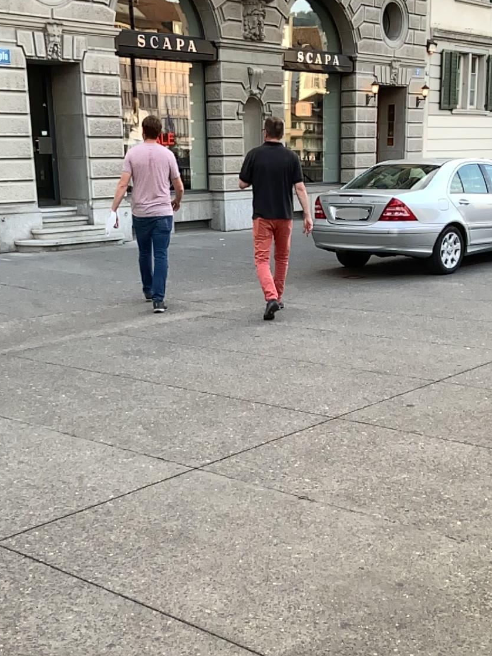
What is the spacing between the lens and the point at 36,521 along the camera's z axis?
3.88m

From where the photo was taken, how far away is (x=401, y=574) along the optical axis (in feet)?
10.7

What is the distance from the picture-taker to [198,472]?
175 inches

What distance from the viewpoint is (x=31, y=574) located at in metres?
3.36

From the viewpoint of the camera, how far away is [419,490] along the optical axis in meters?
4.10

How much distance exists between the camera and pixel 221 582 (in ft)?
10.6

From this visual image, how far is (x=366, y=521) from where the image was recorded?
12.4ft
